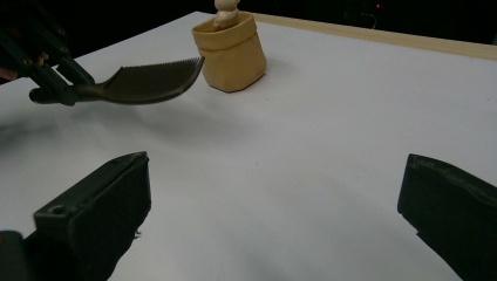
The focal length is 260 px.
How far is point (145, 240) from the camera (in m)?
0.189
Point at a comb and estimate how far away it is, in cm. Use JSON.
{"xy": [152, 83], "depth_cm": 23.8}
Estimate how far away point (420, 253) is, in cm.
15.1
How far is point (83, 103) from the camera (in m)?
0.374
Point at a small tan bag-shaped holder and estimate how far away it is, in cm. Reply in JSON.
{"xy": [230, 48], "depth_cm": 28.7}
